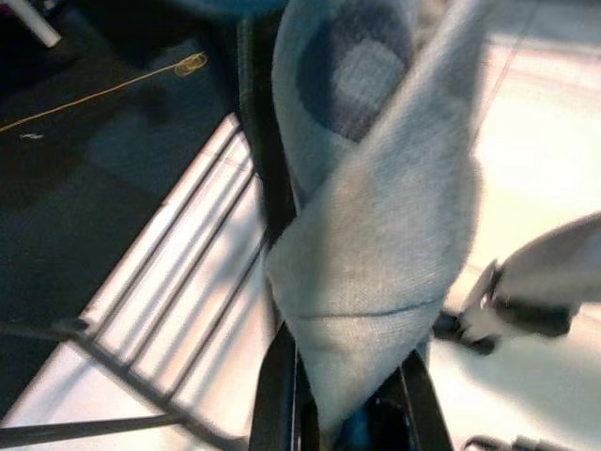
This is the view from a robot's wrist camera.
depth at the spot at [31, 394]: 860 millimeters
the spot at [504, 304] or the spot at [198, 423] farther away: The spot at [198, 423]
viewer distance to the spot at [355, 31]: 57 millimeters
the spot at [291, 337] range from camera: 76 millimeters
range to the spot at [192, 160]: 1040 millimeters
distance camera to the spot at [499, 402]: 686 millimeters
